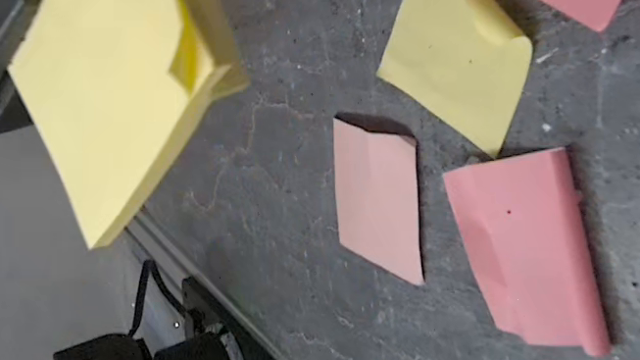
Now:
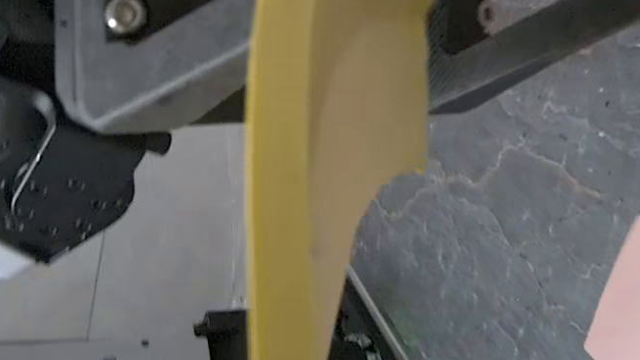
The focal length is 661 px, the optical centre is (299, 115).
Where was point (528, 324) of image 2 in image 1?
[307, 245]
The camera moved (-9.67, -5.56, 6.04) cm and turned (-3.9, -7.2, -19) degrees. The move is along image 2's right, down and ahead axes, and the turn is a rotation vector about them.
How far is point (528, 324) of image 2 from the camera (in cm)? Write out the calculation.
In image 1: (307, 245)
Lens distortion: small, but non-square pixels can throw off triangulation
Depth ~ 38.9 cm
